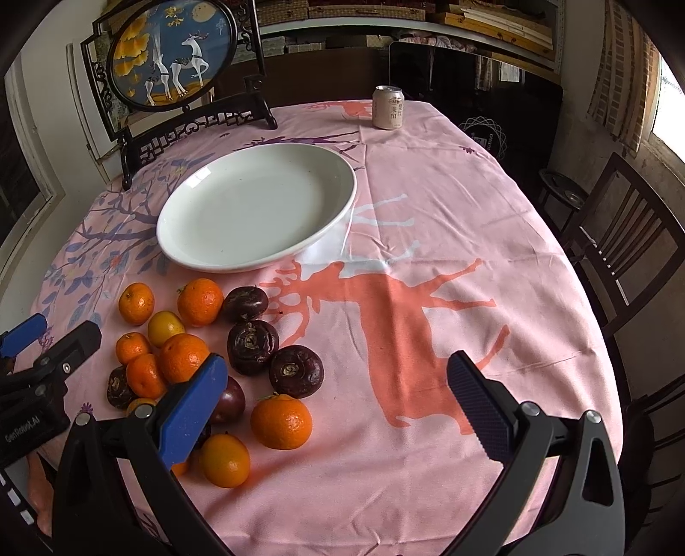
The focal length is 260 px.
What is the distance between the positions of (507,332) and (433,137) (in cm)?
40.3

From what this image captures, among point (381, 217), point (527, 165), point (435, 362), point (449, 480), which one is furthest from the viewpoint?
point (527, 165)

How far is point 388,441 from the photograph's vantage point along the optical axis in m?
0.154

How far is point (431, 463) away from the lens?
0.459ft

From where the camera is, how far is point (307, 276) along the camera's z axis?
250 millimetres

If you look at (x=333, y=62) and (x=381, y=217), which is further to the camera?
(x=333, y=62)

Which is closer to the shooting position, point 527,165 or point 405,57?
point 405,57

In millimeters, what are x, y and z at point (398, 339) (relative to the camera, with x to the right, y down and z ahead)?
(48, 48, 204)

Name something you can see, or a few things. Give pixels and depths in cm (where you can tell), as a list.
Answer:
- black stand (170, 55)
- empty white plate (342, 201): 27.8 cm

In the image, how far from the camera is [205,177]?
34.1cm

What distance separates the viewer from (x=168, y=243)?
251 millimetres

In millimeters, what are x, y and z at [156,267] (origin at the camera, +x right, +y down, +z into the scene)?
(-224, -15, 268)

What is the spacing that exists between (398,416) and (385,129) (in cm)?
51.5

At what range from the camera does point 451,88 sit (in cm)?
181.6

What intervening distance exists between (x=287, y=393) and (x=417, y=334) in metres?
0.111

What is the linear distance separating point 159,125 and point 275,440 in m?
0.659

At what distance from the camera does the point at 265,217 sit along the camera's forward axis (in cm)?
30.0

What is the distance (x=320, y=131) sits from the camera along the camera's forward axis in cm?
46.9
